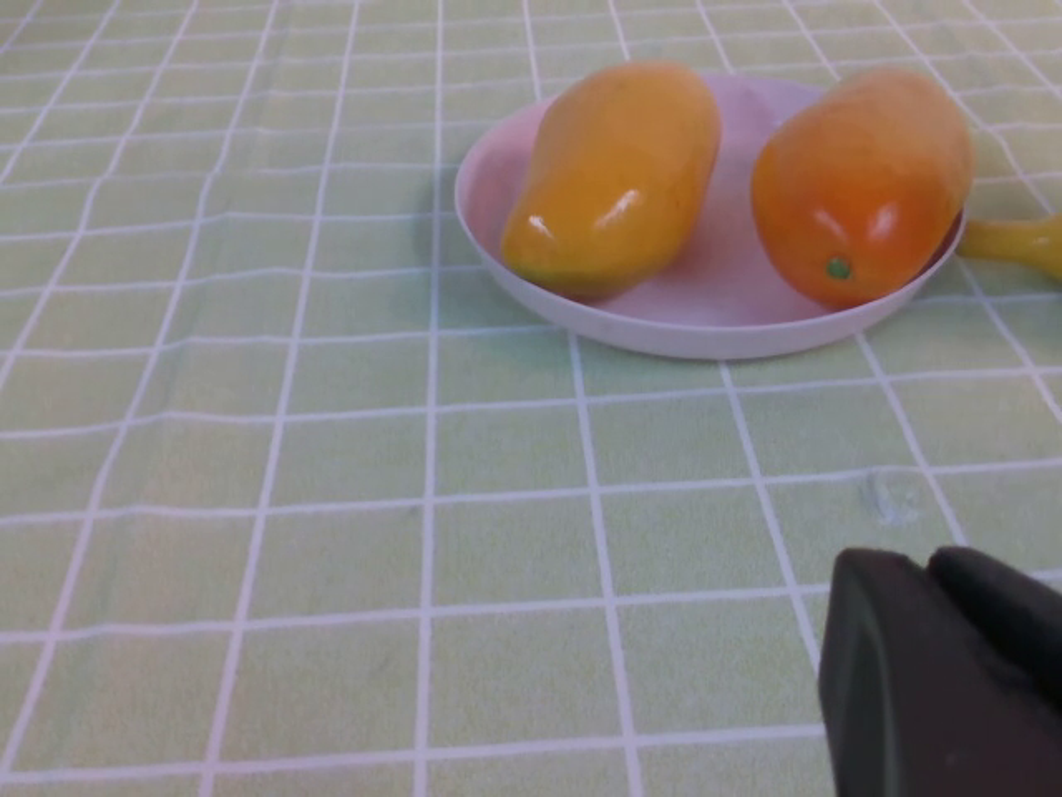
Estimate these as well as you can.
Input: To reach the mango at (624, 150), which vertical direction in the picture must the plate at (720, 303) travel?
Output: up
Input: Is the mango narrow enough to fit in the gripper, which opens to 0.03 meters?
Output: no
Input: Left or right: in which direction does the plate at (720, 303) need to move to be horizontally centred, with the camera kept still?
Output: left
